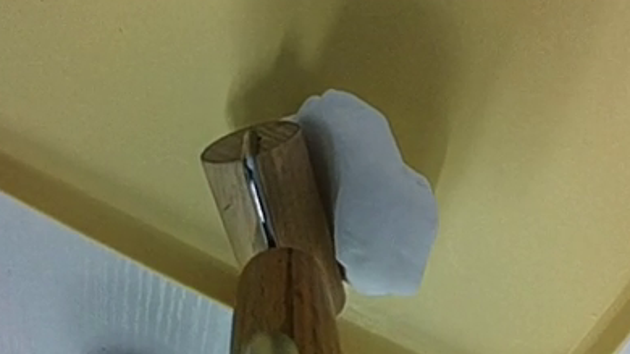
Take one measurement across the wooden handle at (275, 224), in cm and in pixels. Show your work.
Actual span ≈ 2.7 cm
Edges: (229, 239), (323, 209)
Span in pixels = √((323 - 229)² + (239 - 209)²) = 99 px
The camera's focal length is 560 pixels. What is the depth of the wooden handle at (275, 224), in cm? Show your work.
Distance = focal length · actual span / span in pixels = 560 · 2.7 / 99 = 15.3 cm
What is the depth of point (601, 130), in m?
0.161
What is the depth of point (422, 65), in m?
0.161
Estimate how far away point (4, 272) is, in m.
0.221
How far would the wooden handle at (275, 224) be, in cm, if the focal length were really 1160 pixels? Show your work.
Distance = focal length · actual span / span in pixels = 1160 · 2.7 / 99 = 31.6 cm
